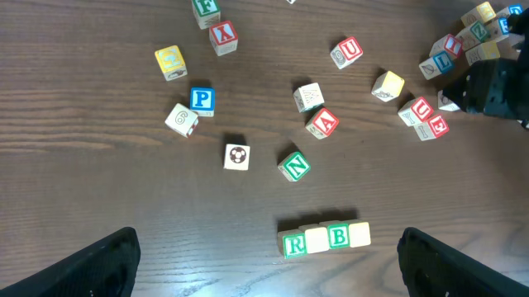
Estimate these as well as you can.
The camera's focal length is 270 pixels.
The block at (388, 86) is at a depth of sixteen inches.
